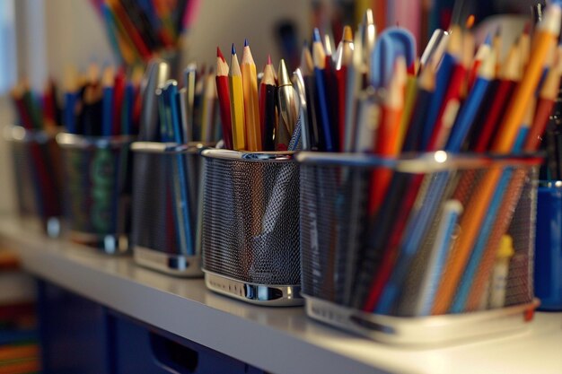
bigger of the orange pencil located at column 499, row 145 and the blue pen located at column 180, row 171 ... The orange pencil.
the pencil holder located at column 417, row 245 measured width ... 12.4 cm.
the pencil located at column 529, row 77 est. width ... 0.8 cm.
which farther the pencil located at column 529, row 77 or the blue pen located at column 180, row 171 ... The blue pen.
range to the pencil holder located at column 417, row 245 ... 56.1 cm.
